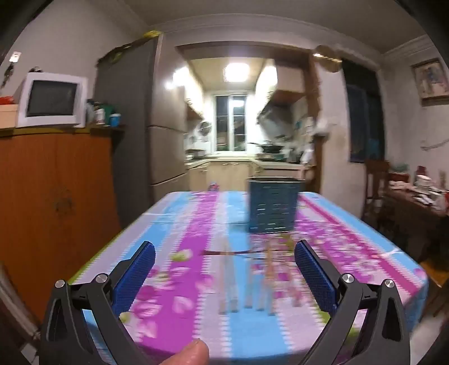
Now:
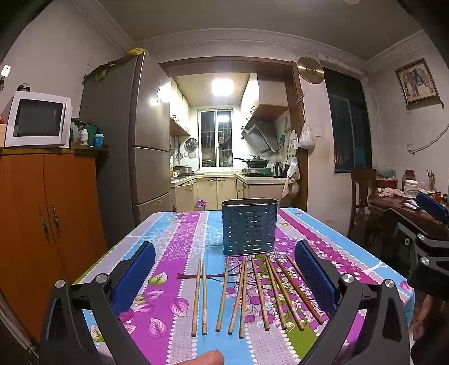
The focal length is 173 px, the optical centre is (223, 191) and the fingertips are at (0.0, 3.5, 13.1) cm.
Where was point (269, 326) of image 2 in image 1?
[299, 302]
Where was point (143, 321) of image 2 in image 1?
[168, 300]
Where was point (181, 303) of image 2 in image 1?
[206, 280]
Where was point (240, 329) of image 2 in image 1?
[269, 305]
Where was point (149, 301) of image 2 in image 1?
[174, 278]
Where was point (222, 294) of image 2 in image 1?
[249, 271]
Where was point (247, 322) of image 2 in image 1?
[276, 299]
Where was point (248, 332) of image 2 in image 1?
[278, 308]
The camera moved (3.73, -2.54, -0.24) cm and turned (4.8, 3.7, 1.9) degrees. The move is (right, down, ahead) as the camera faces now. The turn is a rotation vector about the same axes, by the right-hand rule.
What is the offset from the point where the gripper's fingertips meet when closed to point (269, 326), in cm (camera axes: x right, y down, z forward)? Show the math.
In image 1: (299, 302)
Lens distortion: too large to triangulate
Depth by eye ≈ 19.9 cm
Right of the camera ≈ 7.0 cm
Down from the camera ≈ 20.7 cm
Offset = (right, down, depth) − fingertips = (7.0, 20.7, 19.9) − (0.0, 3.5, 13.1) = (7.0, 17.2, 6.8) cm
Would closing now pinch that exact spot? no
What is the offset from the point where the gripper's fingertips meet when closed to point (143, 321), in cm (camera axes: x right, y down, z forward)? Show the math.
In image 1: (168, 300)
Lens distortion: too large to triangulate
Depth by eye ≈ 20.3 cm
Right of the camera ≈ -13.3 cm
Down from the camera ≈ 21.7 cm
Offset = (right, down, depth) − fingertips = (-13.3, 21.7, 20.3) − (0.0, 3.5, 13.1) = (-13.3, 18.2, 7.2) cm
Would closing now pinch that exact spot? no
